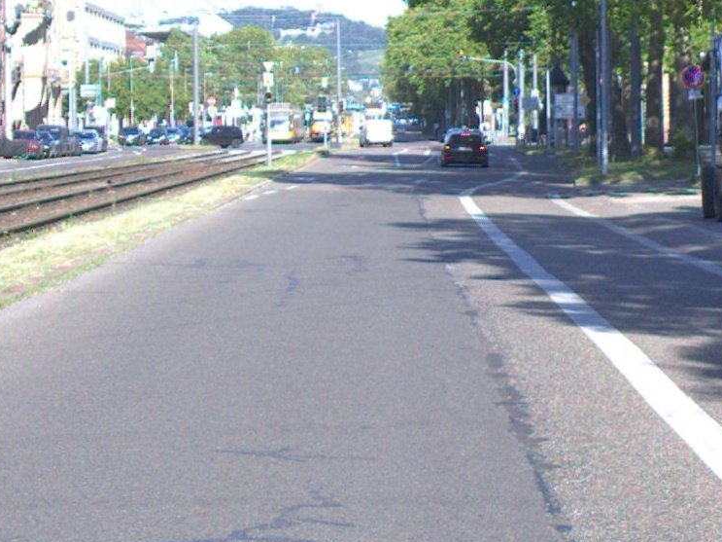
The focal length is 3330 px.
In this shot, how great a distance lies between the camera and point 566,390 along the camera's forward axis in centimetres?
1899

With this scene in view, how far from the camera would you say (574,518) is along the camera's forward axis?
12995 mm

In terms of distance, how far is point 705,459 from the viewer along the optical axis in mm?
15265

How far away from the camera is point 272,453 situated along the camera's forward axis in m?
15.4

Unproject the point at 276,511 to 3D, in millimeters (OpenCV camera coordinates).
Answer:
(-332, 935, 13116)

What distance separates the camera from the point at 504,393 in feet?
61.8

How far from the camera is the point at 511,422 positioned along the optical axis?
1700cm

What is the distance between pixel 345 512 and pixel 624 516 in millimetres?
1090

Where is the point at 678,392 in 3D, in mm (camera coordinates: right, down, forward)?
(1819, 690, 19081)

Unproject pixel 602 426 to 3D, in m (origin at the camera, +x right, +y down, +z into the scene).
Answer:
(1.22, 0.78, 16.77)

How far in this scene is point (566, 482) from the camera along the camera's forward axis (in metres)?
14.4

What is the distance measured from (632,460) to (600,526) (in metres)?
2.50

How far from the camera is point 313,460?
15.1 m

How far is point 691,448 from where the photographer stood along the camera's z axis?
15855 mm
